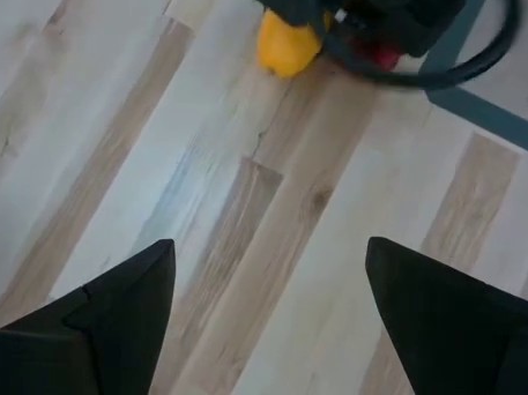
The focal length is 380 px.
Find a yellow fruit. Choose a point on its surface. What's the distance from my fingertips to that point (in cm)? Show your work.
Where the fingertips would meet: pixel (271, 256), depth ≈ 11.0 cm
Yellow fruit: pixel (288, 44), depth ≈ 29.4 cm
Ahead = object depth − fingertip depth = 29.4 − 11.0 = 18.4 cm
Right of the fingertips ≈ 3.0 cm
Down from the fingertips ≈ -13.5 cm
Total distance = √(ahead² + right² + down²) = √(18.4² + 3.0² + (-13.5)²) = 23.0 cm
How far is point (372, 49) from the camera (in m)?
0.313
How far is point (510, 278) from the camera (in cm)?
31.3
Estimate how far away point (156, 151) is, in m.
0.332
